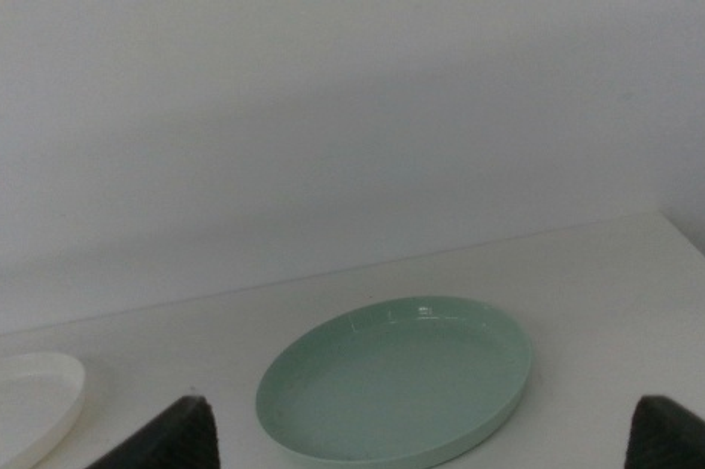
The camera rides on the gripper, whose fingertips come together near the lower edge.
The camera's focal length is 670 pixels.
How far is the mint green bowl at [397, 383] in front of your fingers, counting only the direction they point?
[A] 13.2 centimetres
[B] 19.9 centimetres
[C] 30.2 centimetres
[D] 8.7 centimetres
C
